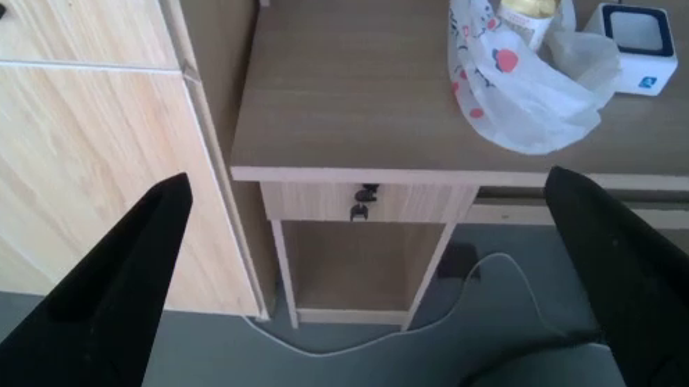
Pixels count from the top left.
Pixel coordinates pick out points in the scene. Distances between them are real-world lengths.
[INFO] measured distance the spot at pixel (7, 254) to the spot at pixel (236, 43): 67.1 centimetres
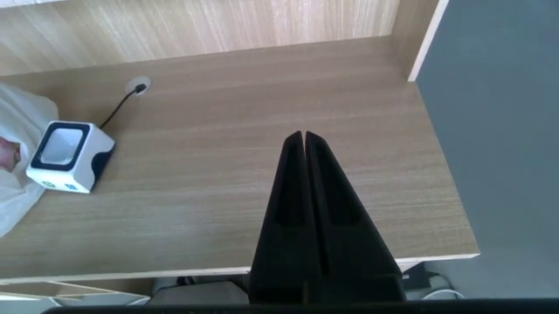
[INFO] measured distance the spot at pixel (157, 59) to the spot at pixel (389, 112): 52.7 centimetres
